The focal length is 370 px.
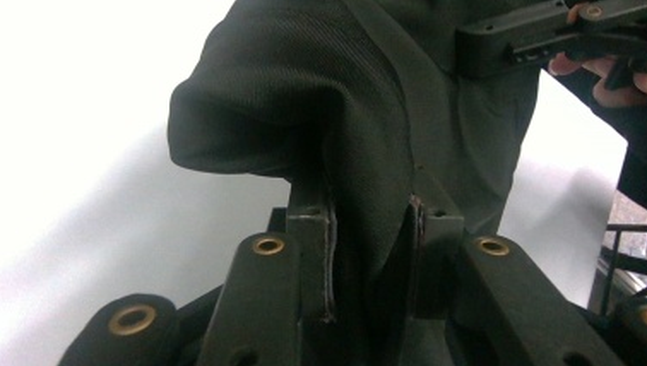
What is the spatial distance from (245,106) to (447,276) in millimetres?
59

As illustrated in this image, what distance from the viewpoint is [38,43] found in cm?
24.1

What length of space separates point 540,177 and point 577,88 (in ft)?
0.55

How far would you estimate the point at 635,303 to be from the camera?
0.201 feet

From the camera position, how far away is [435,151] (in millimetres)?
148

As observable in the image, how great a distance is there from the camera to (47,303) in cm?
17.7

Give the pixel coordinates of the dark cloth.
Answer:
(346, 117)

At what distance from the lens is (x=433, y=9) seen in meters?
0.14

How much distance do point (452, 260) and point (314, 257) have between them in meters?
0.03

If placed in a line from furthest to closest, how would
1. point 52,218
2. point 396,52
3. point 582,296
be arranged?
point 582,296
point 52,218
point 396,52

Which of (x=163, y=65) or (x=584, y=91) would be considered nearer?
(x=163, y=65)

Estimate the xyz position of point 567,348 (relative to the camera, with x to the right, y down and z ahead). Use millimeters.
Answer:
(32, 22, 49)

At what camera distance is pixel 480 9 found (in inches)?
5.70

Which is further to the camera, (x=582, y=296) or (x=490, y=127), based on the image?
(x=582, y=296)

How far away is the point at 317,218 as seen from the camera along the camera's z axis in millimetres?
80

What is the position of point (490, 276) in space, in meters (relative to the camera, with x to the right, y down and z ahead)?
(0.029, 0.016, 0.065)

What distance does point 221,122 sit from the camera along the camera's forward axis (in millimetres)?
93

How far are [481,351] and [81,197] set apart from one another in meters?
0.21
